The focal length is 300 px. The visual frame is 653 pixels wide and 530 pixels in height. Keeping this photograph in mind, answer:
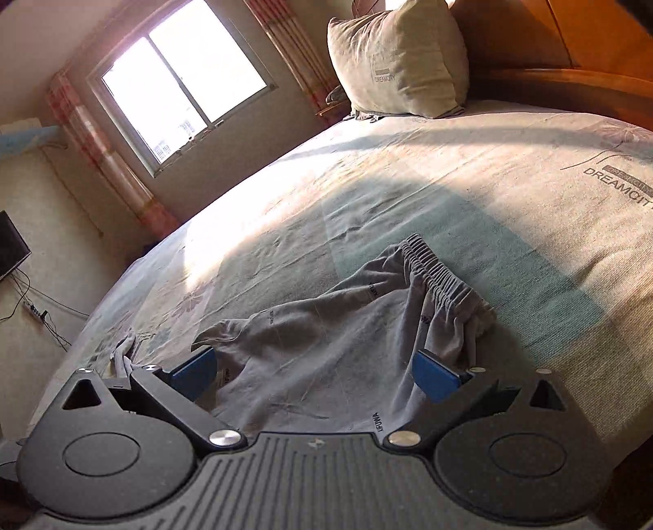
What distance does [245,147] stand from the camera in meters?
2.419

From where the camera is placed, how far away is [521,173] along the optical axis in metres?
0.282

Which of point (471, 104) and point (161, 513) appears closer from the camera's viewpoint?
point (161, 513)

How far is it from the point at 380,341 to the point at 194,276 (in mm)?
559

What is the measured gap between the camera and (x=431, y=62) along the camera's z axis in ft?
1.705

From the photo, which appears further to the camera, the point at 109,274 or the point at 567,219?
the point at 109,274

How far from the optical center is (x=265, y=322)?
320mm

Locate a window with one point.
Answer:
[179, 89]

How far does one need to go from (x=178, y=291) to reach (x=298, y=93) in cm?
221.6

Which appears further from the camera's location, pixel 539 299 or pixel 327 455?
pixel 539 299

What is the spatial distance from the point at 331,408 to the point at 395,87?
759mm

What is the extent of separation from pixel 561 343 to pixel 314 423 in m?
0.181

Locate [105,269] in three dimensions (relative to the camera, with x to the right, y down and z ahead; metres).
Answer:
(-1.911, -0.095, 2.286)

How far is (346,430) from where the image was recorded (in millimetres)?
190

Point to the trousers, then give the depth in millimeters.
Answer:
[335,347], 255 millimeters

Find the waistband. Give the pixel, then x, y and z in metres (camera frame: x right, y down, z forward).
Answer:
[441,268], at (0.094, -0.008, 0.216)

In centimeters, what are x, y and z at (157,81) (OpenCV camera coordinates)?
(-148.7, -185.9, 210.4)

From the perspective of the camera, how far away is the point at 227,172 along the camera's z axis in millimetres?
2512

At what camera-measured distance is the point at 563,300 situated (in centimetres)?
15.8

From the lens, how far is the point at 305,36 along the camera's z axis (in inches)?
72.11
